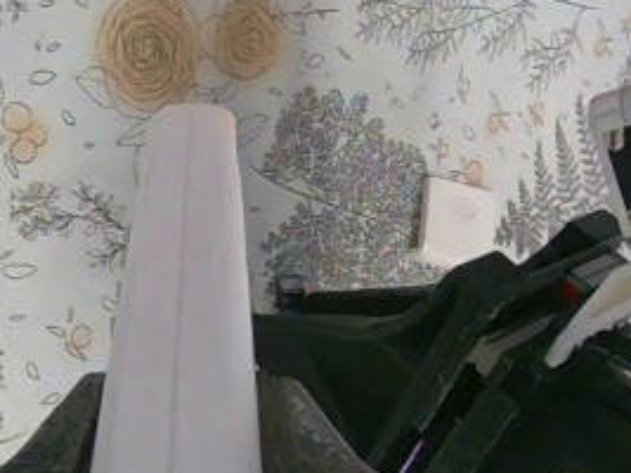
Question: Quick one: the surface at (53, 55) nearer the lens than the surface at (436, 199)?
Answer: yes

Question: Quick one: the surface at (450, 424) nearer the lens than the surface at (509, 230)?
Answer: yes

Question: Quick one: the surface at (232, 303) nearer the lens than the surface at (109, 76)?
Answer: yes

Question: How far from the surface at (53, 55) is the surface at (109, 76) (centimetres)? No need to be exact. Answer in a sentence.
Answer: I'd say 2 cm.

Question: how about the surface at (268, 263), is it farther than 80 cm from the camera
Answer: no

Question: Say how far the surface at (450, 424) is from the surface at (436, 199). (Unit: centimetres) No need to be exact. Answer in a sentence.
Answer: It comes to 16 cm.

